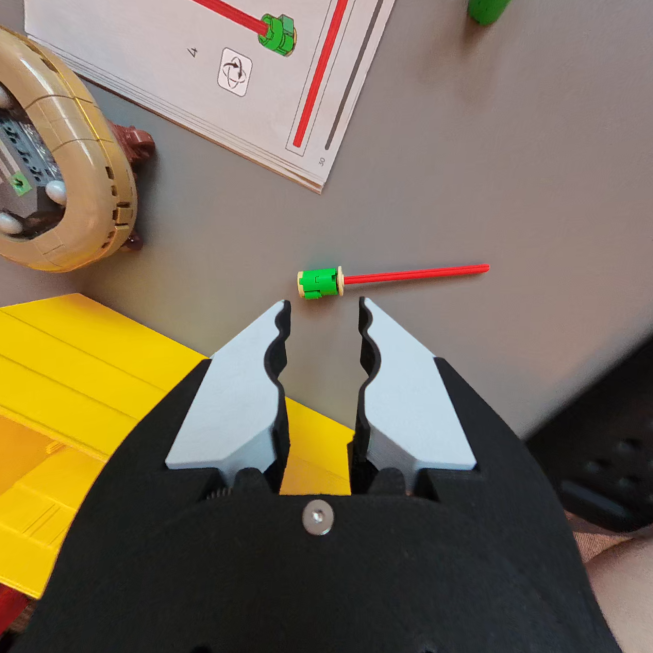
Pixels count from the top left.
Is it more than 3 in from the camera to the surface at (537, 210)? yes
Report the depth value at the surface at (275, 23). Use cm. Around 12.8 cm.
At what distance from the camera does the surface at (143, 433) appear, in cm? Roughly 6.9 cm.
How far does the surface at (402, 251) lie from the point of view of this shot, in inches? Around 6.3 in.
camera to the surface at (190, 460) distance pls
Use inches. The camera is 2.5 in from the surface at (190, 460).
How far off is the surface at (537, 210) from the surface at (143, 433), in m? It comes to 0.192 m.
